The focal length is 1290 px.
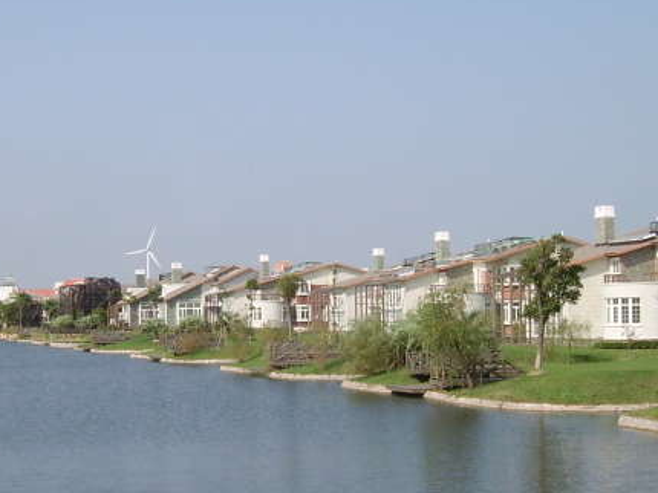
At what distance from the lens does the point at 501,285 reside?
257ft

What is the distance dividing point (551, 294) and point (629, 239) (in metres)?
24.1

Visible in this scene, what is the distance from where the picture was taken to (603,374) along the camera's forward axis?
4881 cm

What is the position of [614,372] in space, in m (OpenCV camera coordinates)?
(10.91, 4.84, 49.07)

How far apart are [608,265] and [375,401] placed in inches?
801

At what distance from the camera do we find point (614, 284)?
220 feet

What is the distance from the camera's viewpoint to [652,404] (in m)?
43.2

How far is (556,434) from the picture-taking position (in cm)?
3879

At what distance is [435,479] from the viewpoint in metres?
30.0

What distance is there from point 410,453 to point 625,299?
33667 millimetres

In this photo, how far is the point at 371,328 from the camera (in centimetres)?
6608

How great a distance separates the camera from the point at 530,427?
4094cm

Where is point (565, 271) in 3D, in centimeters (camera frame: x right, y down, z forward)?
(1002, 109, 5460)

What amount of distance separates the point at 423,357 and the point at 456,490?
3182cm

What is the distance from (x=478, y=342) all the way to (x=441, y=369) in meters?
2.13

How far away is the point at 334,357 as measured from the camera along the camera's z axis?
75399mm

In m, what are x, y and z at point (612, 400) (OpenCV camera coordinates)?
(9.97, 5.41, 45.00)

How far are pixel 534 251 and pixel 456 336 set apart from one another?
4.97 m
